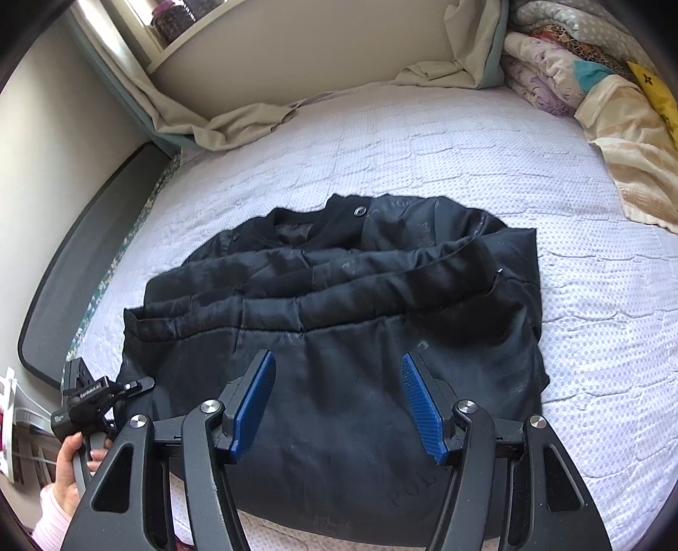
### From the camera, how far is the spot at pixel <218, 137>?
About 71 cm from the camera.

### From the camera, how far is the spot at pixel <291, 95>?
About 70 cm from the camera.

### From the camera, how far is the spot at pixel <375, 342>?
About 19 cm from the camera.

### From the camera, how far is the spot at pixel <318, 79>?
About 64 cm from the camera.

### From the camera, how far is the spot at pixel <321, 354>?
About 20 cm from the camera.

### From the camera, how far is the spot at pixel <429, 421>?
About 7 cm from the camera.

